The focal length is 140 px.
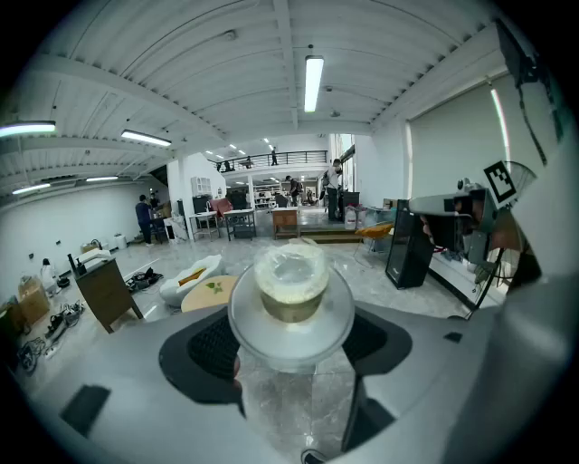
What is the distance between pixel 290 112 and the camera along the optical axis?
247.5 centimetres

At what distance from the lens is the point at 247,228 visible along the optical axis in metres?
3.93

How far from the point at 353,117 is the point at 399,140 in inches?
50.41

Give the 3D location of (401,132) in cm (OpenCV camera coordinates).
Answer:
(222.0, -194.0, 188.5)

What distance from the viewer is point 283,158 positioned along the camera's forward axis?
7.51 meters

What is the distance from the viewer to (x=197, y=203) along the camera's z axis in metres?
3.98

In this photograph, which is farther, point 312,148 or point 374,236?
point 312,148

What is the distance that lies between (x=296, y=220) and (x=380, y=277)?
2.25 m

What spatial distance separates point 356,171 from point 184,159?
585.6cm

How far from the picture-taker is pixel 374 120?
254.0 cm

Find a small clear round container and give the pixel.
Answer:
(289, 290)

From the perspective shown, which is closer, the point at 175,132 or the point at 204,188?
the point at 175,132

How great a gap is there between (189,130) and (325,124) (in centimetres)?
339.9

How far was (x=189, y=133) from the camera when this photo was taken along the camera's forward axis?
257.6 cm

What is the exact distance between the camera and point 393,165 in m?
2.40

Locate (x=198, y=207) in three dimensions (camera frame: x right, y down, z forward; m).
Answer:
(-2.963, -0.763, 4.015)

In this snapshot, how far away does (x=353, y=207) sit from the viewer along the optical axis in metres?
3.54
